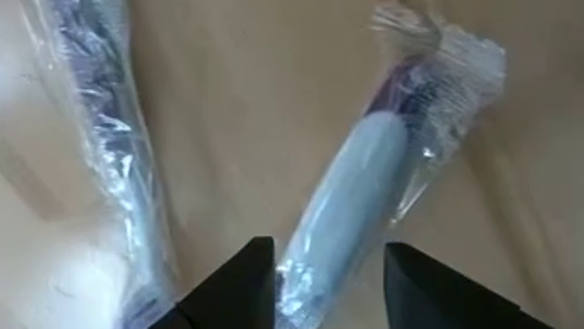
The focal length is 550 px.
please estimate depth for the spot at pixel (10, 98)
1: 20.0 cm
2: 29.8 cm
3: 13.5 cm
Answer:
3
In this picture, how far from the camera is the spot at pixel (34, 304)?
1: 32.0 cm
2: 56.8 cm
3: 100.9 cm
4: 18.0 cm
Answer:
4
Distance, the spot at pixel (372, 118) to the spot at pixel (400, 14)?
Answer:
2.1 cm
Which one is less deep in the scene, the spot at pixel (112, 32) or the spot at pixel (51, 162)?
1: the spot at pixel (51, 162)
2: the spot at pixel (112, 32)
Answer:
2
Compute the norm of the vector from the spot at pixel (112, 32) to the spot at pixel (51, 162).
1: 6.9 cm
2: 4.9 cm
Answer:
2
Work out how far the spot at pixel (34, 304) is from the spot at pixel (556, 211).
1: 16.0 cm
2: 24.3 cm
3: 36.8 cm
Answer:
1
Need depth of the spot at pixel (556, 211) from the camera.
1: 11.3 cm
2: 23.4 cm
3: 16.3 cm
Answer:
1
